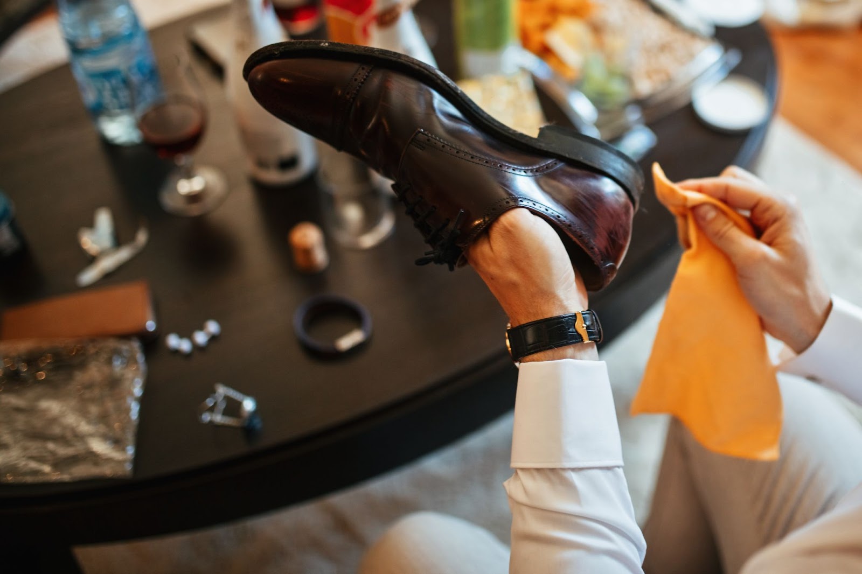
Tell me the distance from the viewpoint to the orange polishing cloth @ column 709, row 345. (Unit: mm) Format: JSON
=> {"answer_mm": 741}
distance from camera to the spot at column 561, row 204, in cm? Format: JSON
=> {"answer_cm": 67.8}
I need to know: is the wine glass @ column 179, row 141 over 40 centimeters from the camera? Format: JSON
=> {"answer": true}
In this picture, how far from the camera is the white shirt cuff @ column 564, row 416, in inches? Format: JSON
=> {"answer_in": 24.6}
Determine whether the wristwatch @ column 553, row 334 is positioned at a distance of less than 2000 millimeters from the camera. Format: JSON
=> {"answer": true}
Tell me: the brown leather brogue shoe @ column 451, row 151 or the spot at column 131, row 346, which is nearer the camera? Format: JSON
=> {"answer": "brown leather brogue shoe @ column 451, row 151"}
